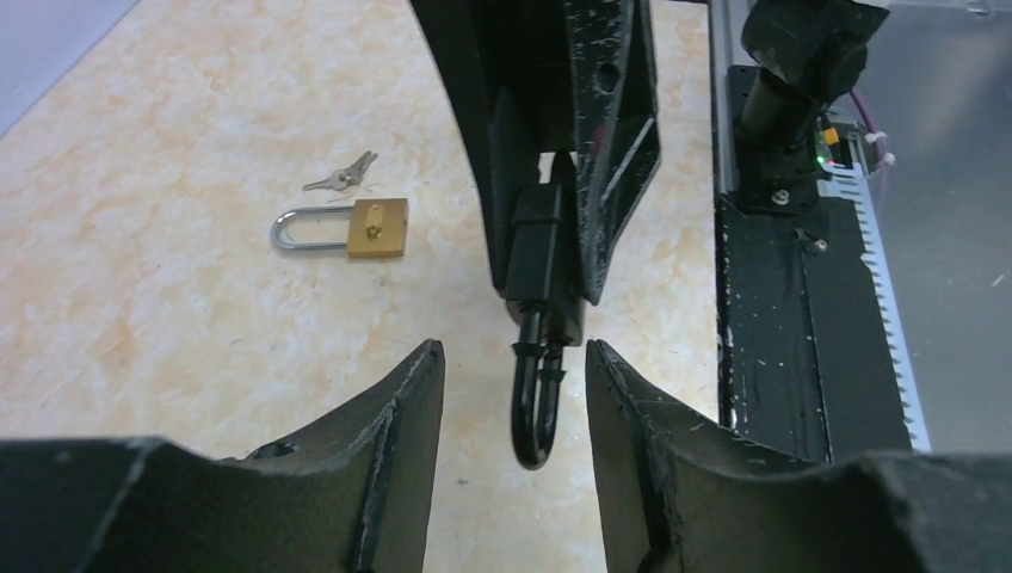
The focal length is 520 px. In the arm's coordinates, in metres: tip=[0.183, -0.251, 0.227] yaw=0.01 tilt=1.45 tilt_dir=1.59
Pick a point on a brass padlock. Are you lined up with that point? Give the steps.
Brass padlock: pixel (377, 232)
Where the gripper would land if lowered straight down: (520, 389)
Offset right in the image: about -0.130 m
Offset up in the image: about 0.207 m
Image right, in the arm's axes = (cos(yaw), sin(yaw)) = (cos(0.01), sin(0.01)) = (1.000, 0.010)
Image up, in the arm's axes = (-sin(yaw), cos(yaw)) = (-0.010, 1.000)
Move = offset right * image right + offset up * image up = -0.130 * (1.000, 0.010) + 0.207 * (-0.010, 1.000) = (-0.132, 0.206) m
New position = tip + move = (0.183, -0.251) + (-0.132, 0.206) = (0.051, -0.045) m
Distance to move = sqrt((-0.132)^2 + 0.206^2) = 0.245 m
Lined up (within 0.02 m)? 0.245 >= 0.02, so no
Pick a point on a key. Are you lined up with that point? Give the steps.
Key: pixel (349, 176)
Where the gripper would land if lowered straight down: (520, 389)
Offset right in the image: about -0.170 m
Offset up in the image: about 0.280 m
Image right, in the arm's axes = (cos(yaw), sin(yaw)) = (cos(0.01), sin(0.01)) = (1.000, 0.010)
Image up, in the arm's axes = (-sin(yaw), cos(yaw)) = (-0.010, 1.000)
Move = offset right * image right + offset up * image up = -0.170 * (1.000, 0.010) + 0.280 * (-0.010, 1.000) = (-0.173, 0.278) m
New position = tip + move = (0.183, -0.251) + (-0.173, 0.278) = (0.010, 0.027) m
Distance to move = sqrt((-0.173)^2 + 0.278^2) = 0.327 m
Lined up (within 0.02 m)? 0.327 >= 0.02, so no
